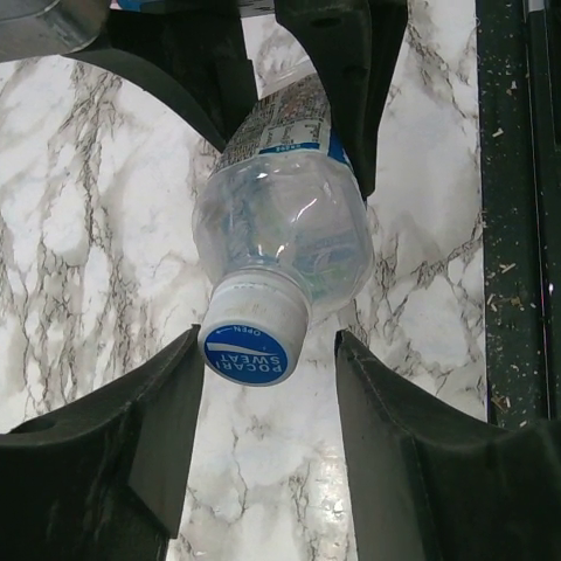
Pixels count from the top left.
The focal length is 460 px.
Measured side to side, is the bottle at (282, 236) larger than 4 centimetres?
yes
